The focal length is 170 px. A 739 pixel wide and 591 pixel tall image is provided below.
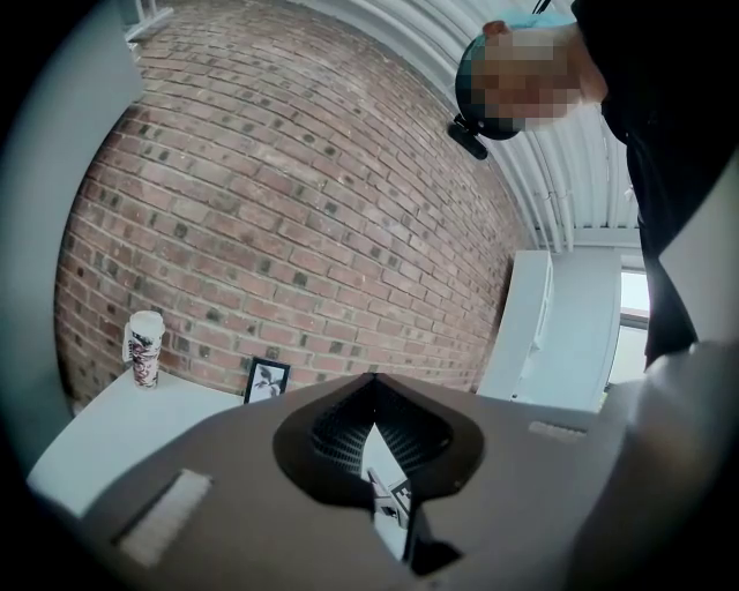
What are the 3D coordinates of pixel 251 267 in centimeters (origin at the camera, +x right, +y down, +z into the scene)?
(-31.2, -6.2, 40.7)

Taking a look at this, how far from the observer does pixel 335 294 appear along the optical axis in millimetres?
533

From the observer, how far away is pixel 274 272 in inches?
17.28

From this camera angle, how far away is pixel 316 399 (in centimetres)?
7.4

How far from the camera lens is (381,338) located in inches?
25.09

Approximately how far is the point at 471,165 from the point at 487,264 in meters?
0.62

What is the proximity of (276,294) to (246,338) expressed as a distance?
0.15 metres

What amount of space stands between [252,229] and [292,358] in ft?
1.26

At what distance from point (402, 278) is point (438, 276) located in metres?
0.21

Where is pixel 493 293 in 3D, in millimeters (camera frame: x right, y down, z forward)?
(857, 22, 1069)

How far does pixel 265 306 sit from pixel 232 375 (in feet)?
0.77

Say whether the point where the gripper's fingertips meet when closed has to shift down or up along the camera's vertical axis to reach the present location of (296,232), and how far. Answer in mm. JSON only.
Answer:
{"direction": "up", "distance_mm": 215}

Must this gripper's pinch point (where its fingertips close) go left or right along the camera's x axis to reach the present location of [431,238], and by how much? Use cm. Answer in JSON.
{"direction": "right", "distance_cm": 25.1}

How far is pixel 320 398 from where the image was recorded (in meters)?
0.08

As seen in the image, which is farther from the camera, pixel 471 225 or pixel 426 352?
pixel 471 225

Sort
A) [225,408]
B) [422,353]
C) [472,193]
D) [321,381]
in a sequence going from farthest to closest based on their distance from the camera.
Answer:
[472,193] → [422,353] → [321,381] → [225,408]

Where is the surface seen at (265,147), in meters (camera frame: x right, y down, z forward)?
(-0.297, -0.407, 0.367)

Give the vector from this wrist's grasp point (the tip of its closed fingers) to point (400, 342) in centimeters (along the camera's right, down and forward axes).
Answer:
(11.3, 15.5, 57.5)

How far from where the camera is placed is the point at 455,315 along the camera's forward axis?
0.86m

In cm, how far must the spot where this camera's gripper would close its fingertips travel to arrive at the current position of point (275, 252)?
44.5

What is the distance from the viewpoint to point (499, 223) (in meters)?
1.04

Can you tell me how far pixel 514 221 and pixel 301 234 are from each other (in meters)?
1.68

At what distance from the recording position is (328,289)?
519mm

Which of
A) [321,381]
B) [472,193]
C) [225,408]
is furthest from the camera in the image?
[472,193]

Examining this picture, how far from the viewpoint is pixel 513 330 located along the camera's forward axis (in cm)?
96.8

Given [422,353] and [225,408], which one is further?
[422,353]
